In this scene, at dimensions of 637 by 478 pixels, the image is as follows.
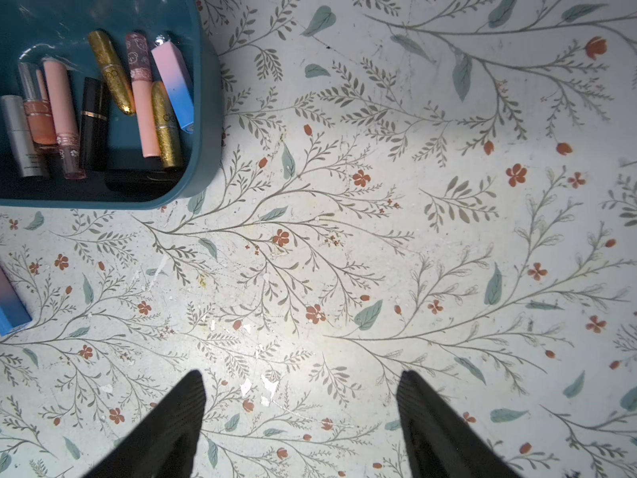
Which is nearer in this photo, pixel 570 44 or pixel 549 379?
pixel 570 44

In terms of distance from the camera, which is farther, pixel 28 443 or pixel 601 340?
pixel 28 443

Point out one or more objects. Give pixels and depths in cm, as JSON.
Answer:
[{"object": "dark teal plastic storage box", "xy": [210, 125], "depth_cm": 20.8}]

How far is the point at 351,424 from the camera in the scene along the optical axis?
268 millimetres

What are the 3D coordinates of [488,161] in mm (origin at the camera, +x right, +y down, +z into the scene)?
(145, -62, 236)

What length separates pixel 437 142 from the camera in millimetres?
238

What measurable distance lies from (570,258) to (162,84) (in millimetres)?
383

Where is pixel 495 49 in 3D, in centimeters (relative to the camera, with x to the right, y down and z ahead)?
(14.6, -14.7, 22.8)

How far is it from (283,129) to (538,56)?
21.8 centimetres

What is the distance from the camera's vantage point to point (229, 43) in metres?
0.24

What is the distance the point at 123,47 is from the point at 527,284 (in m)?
0.42

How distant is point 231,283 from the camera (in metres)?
0.26

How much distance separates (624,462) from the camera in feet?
0.82

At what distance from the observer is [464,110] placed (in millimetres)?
234

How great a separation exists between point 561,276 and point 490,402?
12.1cm

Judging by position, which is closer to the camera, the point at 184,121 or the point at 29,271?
the point at 184,121

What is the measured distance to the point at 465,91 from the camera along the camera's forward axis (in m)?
0.23

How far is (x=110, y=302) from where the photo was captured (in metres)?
0.28
